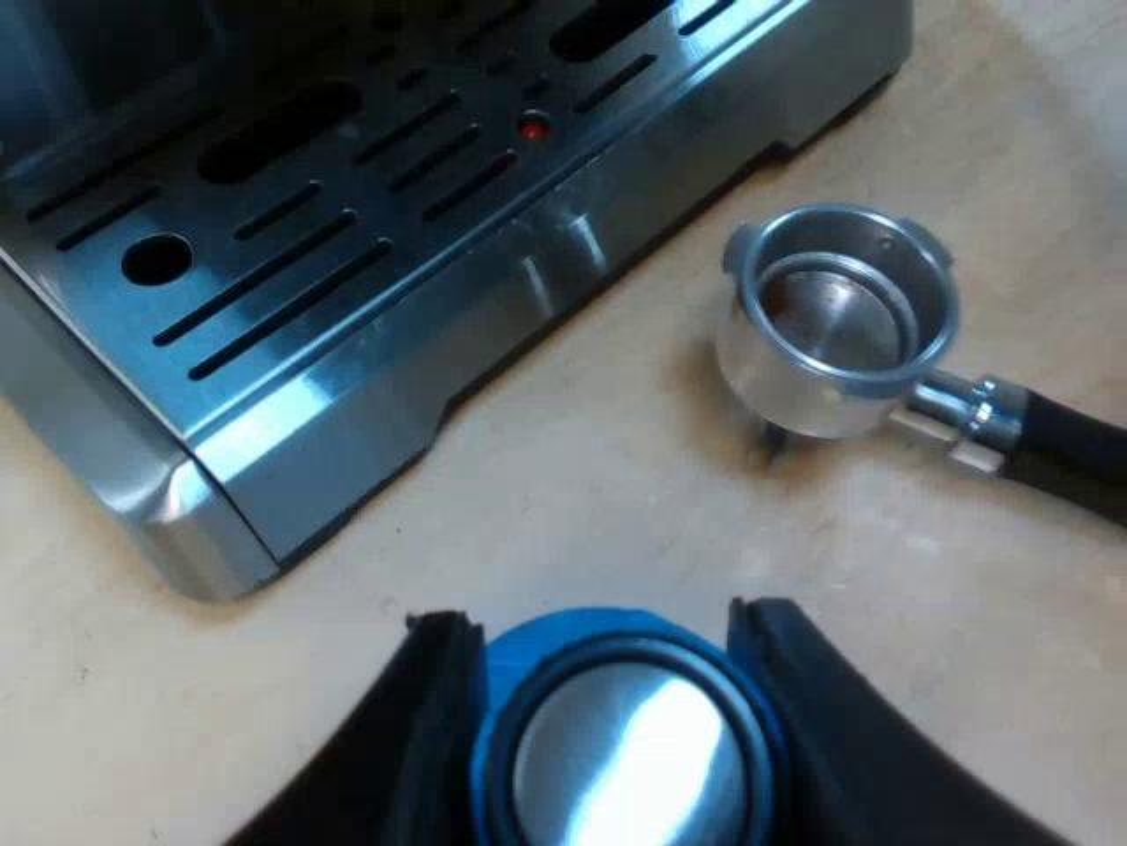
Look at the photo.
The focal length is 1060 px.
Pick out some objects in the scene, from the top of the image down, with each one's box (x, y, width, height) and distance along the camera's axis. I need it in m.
1. stainless steel espresso machine: [0, 0, 912, 599]; 0.295 m
2. metal portafilter: [717, 204, 410, 321]; 0.300 m

